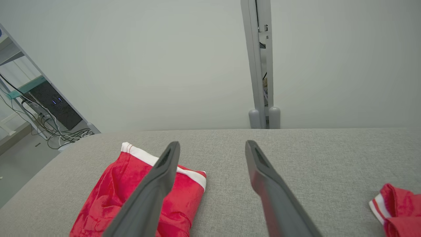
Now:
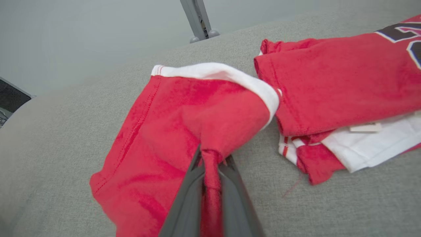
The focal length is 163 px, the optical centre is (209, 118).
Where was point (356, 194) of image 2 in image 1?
out of view
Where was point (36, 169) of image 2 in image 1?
out of view
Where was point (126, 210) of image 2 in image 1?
out of view
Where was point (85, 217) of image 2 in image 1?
out of view
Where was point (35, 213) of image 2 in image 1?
out of view
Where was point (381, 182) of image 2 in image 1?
out of view
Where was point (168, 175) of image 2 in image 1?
out of view
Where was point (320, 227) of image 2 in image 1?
out of view
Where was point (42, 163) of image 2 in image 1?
out of view
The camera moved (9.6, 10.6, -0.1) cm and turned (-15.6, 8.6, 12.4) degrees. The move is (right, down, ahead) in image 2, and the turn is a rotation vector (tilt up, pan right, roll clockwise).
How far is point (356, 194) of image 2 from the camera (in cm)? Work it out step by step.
In image 1: out of view, so can't triangulate
Depth ~ 12.6 cm
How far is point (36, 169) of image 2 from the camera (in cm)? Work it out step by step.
In image 1: out of view, so can't triangulate
Depth ~ 25.3 cm
